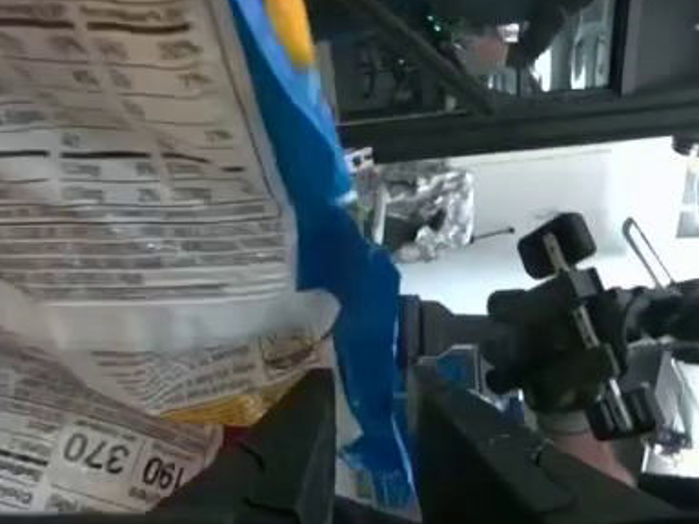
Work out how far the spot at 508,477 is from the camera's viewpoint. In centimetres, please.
It's roughly 6.5 centimetres from the lens.
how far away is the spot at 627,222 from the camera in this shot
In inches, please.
159.2 inches, roughly.
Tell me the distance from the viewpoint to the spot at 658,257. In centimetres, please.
Estimated at 390.3 centimetres.
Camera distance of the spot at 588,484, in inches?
About 2.5 inches from the camera.
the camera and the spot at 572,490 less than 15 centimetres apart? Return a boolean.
True
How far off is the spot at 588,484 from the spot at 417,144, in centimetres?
That's roughly 55.4 centimetres.
